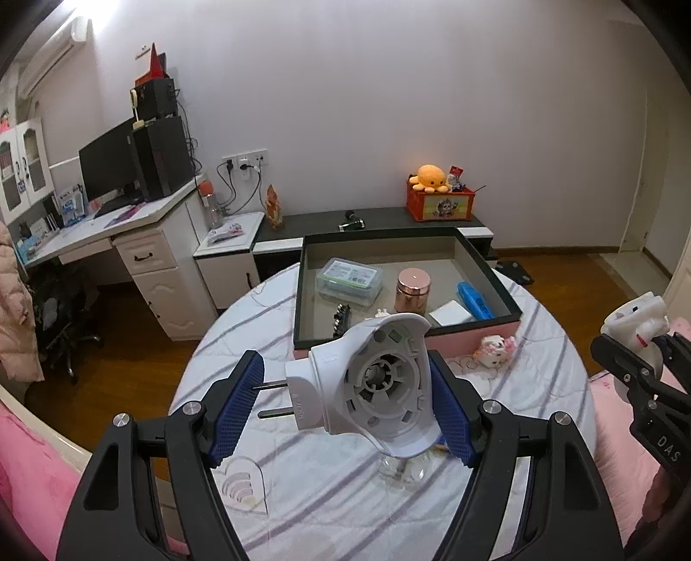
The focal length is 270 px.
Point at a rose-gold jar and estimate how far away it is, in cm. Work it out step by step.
Position in the image: (413, 281)
Endpoints: (396, 288), (428, 293)
Span in the image = √((428 − 396)² + (293 − 288)²) = 32 px
True span ≈ 4.3 cm
Distance from the camera = focal length × true span ÷ span in the image = 270 × 4.3 ÷ 32 = 36.3 cm
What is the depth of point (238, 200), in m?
1.345
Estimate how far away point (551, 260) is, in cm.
162.1
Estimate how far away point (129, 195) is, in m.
1.074
